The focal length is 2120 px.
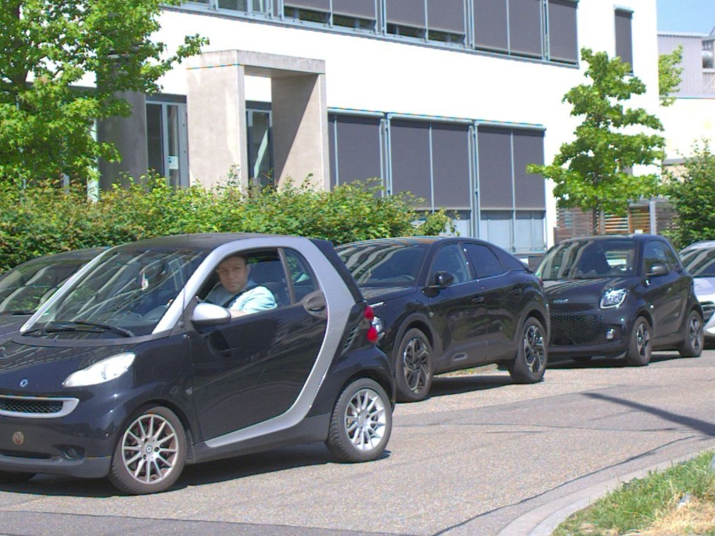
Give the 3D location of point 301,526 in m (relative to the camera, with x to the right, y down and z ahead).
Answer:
(-0.27, 1.25, 10.36)

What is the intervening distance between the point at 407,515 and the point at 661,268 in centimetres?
1434

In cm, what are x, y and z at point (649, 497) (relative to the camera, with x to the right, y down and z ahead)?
(150, 117, 1091)

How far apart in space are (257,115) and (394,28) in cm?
768

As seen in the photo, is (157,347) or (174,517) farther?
(157,347)

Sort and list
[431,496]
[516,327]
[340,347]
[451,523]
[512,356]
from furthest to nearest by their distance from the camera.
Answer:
[512,356] > [516,327] > [340,347] > [431,496] > [451,523]

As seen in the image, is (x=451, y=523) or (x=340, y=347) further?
(x=340, y=347)

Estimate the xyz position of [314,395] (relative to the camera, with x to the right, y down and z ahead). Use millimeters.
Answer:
(-279, 818, 13642)

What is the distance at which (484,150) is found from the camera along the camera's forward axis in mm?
44739

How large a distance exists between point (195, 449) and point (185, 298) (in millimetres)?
928

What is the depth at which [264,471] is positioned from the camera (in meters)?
12.8

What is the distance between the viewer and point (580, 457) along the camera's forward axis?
43.6 feet

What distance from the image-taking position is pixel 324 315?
13720 millimetres

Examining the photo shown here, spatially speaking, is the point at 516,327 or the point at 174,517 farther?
the point at 516,327

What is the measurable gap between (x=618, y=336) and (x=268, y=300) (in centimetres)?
1128

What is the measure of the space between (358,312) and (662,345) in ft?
36.2

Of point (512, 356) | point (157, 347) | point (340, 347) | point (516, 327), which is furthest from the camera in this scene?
point (512, 356)

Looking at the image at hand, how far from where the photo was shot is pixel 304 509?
431 inches

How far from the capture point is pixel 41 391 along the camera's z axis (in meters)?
13.0

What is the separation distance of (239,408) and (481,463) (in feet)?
5.15

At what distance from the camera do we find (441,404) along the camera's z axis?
17.0 meters

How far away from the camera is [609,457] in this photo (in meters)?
13.3

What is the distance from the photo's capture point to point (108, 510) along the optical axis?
1118cm
